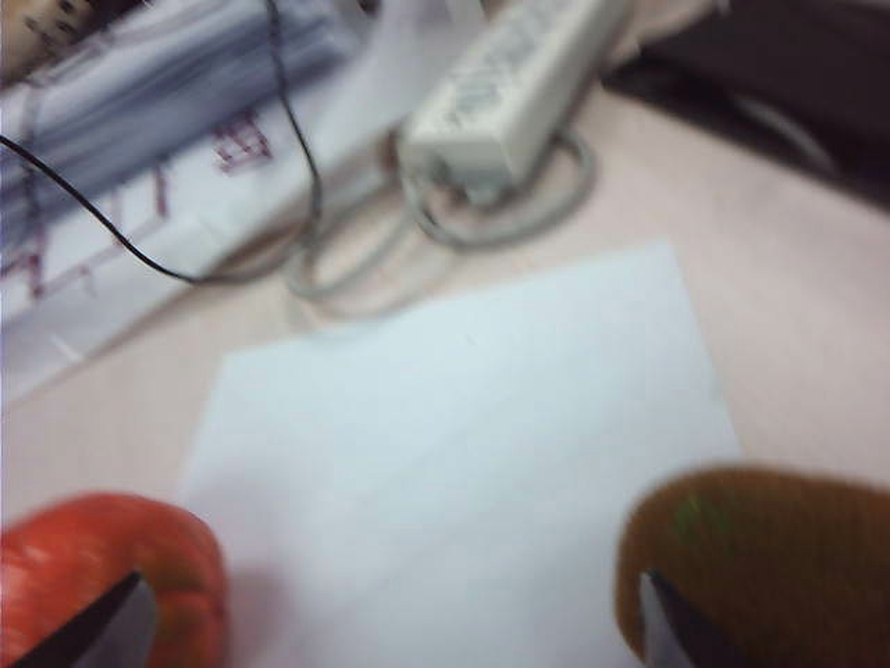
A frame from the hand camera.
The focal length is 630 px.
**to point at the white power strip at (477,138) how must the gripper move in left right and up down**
Just 15mm to the right and 9mm up.

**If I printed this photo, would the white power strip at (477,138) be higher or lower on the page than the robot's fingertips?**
In the photo, the white power strip at (477,138) appears higher than the robot's fingertips.

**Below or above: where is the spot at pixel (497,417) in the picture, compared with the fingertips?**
In the picture, the spot at pixel (497,417) is above the fingertips.

